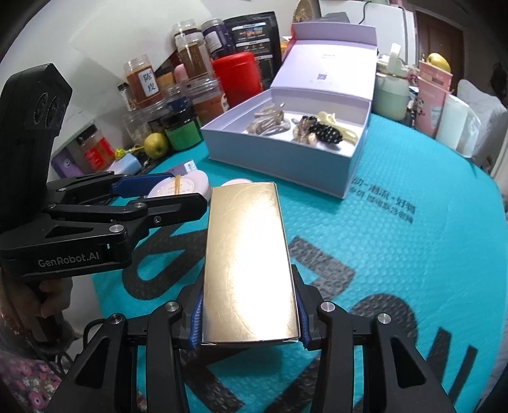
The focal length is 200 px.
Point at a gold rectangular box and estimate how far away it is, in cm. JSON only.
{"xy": [249, 300], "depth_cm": 8.3}
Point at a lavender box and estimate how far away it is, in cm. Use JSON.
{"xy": [327, 72], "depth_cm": 30.7}
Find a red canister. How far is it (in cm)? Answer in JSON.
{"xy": [237, 71], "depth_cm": 32.8}
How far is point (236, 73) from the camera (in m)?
0.332
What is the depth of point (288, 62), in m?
0.356
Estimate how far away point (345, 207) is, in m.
0.202
